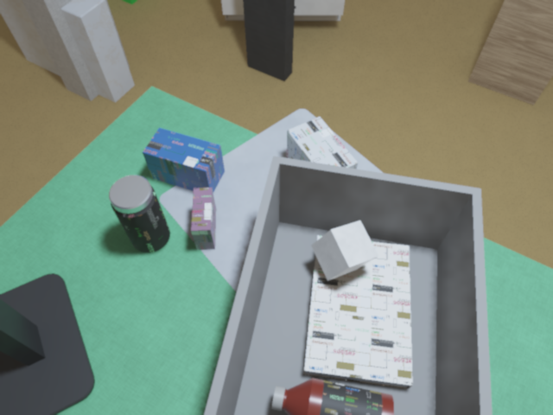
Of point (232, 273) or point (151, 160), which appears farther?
point (151, 160)

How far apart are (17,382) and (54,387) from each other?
0.179 ft

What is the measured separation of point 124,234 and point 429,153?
1440 mm

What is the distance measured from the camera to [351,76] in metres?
2.143

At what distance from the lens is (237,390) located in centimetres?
62.5

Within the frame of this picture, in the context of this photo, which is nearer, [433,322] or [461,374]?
[461,374]

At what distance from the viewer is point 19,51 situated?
7.370 ft

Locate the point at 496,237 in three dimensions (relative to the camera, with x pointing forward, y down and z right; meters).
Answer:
(1.672, 0.109, 0.808)

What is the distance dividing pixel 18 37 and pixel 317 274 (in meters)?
2.035

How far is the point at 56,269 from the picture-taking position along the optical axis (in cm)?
76.4

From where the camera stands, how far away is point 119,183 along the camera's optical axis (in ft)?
2.250

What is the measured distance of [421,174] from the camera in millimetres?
1830

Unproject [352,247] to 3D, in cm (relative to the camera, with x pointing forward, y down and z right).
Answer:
(66.9, 5.9, 11.1)

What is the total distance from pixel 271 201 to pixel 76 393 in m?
0.390

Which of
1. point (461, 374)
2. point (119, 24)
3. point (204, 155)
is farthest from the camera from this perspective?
point (119, 24)

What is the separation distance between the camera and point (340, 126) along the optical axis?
1.971 metres

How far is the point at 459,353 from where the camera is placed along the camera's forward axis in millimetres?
582
